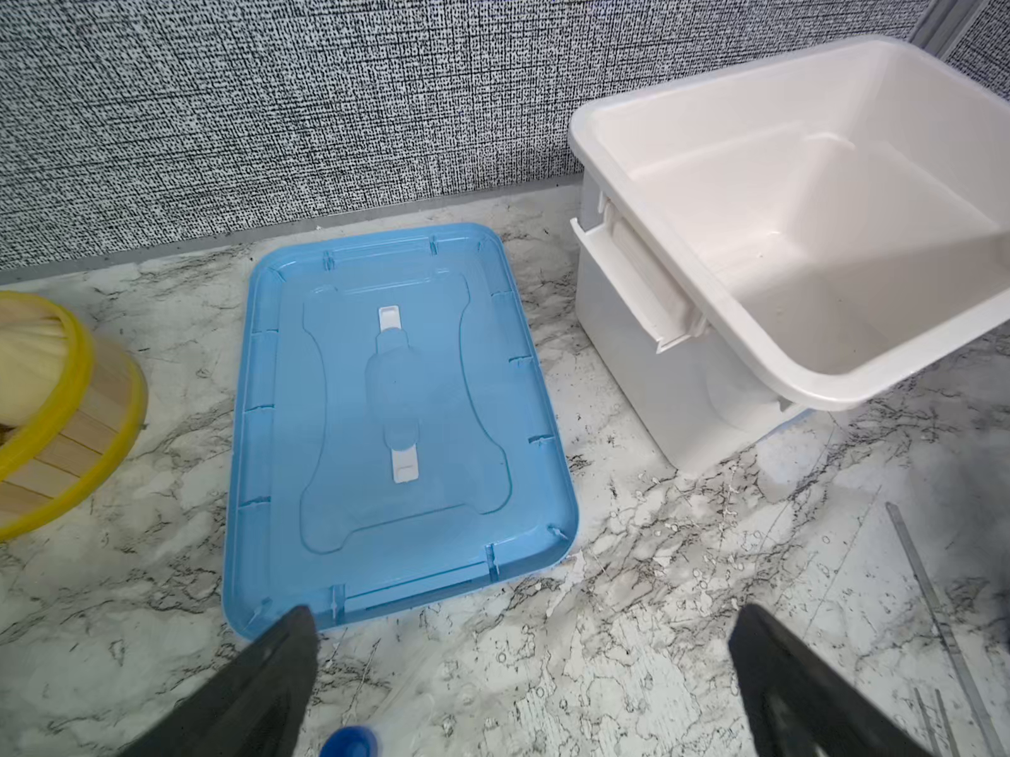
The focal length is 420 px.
Tell me the width of the blue lid at column 401, row 482 in the real world. A rough figure will do.
Answer:
Roughly 25 centimeters
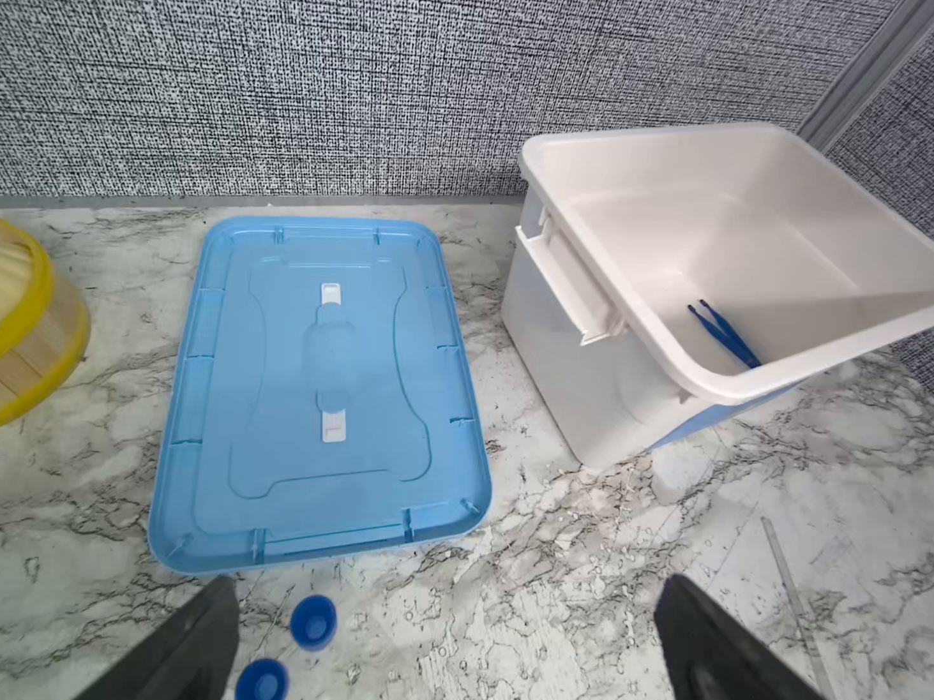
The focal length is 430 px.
Tell me the width of the bin in the real world. A rough figure will do.
Answer:
Roughly 34 centimeters
